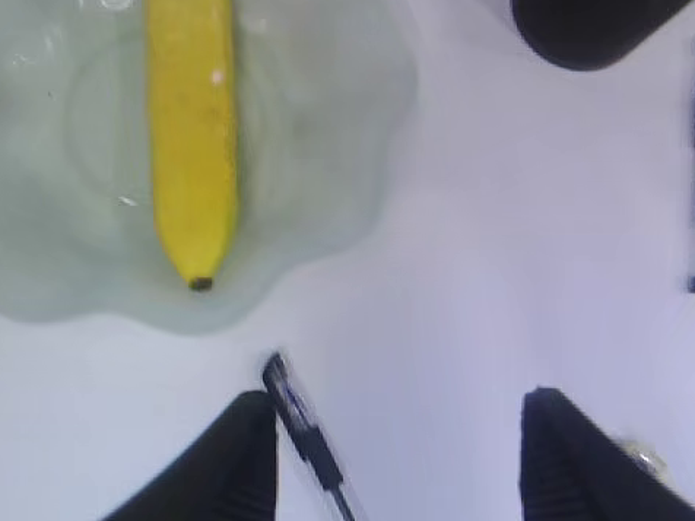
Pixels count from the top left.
Between the spot at <678, 240> and the spot at <535, 520>, which is further from where the shot was taken? -> the spot at <678, 240>
what's the real distance the spot at <75, 332> to the spot at <678, 240>
No need to be exact. -> 0.31 m
I want to know how far the spot at <137, 332> is from the camera. No need to be exact. -> 0.34 m
Give me the depth of the spot at <533, 485>. No need to be exact. -> 0.11 m
